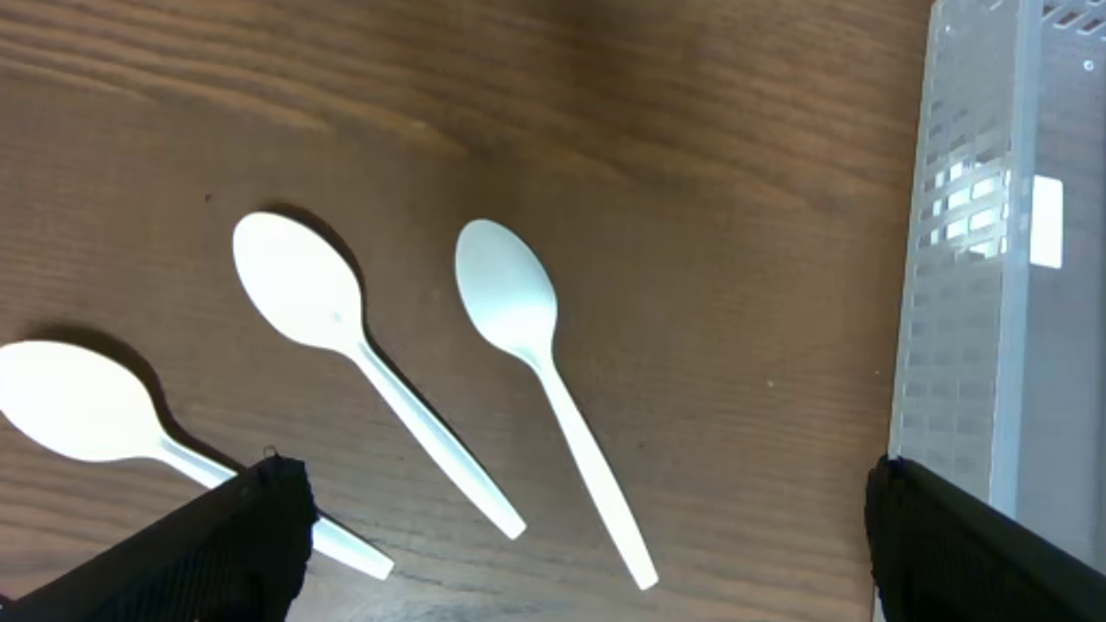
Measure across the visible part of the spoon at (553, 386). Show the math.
Real size ≈ 17.1 cm
Edges: (471, 222), (652, 583)
Size in the image = sqrt((652 - 471)^2 + (583 - 222)^2) = 404 px
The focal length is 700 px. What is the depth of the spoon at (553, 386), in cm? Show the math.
Depth = focal length * real size / size in the image = 700 * 17.1 / 404 = 29.6 cm
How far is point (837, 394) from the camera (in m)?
0.32
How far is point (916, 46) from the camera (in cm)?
35.7
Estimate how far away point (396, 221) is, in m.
0.31
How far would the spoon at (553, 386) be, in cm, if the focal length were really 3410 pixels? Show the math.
Depth = focal length * real size / size in the image = 3410 * 17.1 / 404 = 144.3 cm
